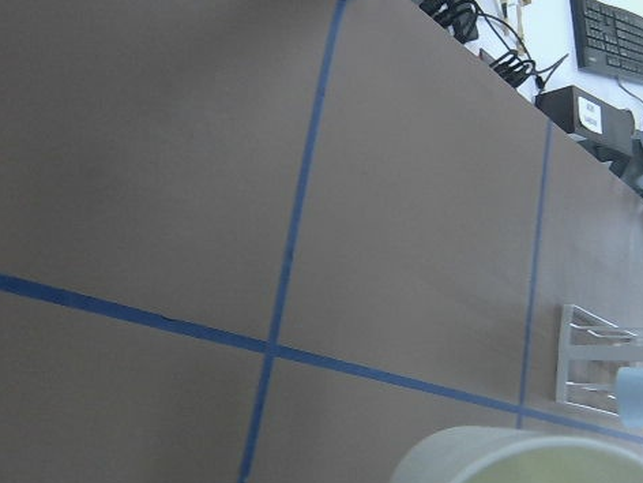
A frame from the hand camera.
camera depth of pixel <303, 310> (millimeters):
554
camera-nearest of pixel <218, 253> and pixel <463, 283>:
pixel <218, 253>
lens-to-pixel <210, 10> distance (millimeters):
515
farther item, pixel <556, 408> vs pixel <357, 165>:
pixel <556, 408>
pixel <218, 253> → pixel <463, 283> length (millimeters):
323
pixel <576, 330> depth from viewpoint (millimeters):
877
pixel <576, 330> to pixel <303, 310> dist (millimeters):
500
